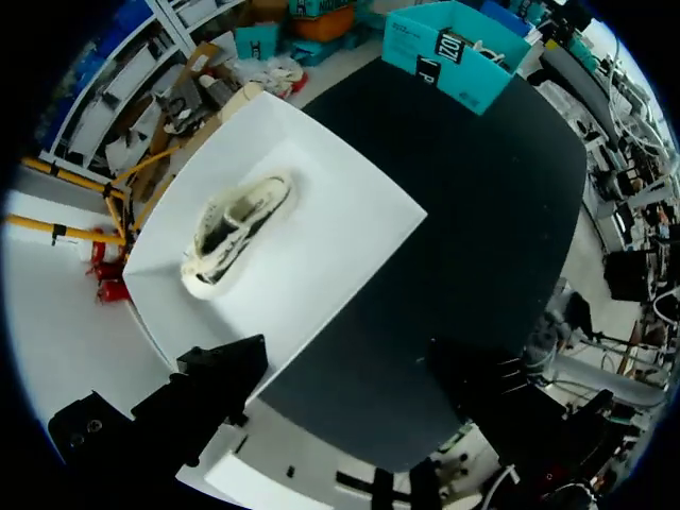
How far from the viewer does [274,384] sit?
354 mm

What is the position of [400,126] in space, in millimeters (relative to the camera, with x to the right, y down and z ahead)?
(106, -266, 380)

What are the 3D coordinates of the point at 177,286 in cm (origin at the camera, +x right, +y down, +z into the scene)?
(-31.6, 4.7, 33.4)

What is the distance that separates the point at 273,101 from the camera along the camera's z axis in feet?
0.839

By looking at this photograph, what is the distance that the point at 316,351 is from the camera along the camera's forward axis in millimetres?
358

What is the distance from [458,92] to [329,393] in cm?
67.3

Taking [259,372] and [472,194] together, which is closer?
[259,372]

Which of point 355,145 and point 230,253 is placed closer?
point 230,253

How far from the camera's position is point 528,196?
36.8 cm

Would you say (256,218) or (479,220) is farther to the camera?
(479,220)

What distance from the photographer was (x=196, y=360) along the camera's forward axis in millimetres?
67

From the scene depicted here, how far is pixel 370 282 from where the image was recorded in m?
0.364

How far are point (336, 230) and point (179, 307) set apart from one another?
12.15 inches

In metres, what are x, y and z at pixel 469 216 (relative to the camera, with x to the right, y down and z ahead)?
(0.227, -0.084, 0.368)

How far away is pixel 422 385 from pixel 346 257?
0.271 metres

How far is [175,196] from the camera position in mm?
256

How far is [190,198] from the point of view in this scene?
0.286 meters

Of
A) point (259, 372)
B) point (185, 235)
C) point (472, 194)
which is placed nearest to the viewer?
point (259, 372)

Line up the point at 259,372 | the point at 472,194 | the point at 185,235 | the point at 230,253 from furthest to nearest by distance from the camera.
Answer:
the point at 472,194 > the point at 185,235 > the point at 230,253 > the point at 259,372

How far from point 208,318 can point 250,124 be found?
1.125 feet

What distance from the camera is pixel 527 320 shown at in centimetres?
35.3

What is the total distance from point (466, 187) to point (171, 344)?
22.44 inches

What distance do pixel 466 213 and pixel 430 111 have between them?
9.42 inches
